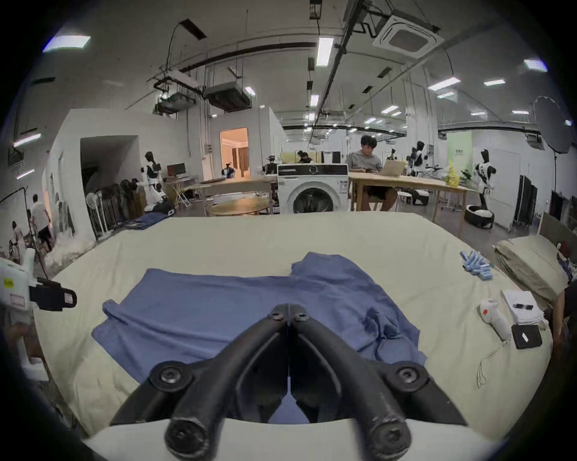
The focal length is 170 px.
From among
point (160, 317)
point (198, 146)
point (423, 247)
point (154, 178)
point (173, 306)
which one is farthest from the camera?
point (198, 146)

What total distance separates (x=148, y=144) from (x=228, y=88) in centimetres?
285.1

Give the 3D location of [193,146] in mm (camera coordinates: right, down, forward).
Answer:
(-3382, -2982, 4989)

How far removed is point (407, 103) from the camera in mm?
4122

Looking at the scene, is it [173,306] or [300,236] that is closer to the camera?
[173,306]

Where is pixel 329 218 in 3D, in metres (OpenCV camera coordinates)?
(0.215, -0.064, 0.871)

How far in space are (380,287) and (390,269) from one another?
120mm

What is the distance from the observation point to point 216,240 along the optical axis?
0.659 m

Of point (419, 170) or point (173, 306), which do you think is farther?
point (419, 170)

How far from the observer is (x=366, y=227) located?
73.0 cm

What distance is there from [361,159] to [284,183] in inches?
53.12

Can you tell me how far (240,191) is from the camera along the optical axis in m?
1.533

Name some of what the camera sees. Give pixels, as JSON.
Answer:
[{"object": "white handset", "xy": [494, 317]}]

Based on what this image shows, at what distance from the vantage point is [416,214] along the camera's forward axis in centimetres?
88.6

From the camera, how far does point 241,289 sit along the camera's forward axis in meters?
0.364

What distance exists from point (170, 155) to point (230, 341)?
6.240 metres

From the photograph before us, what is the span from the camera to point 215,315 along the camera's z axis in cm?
29.3

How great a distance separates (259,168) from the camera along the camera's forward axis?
235.38 inches
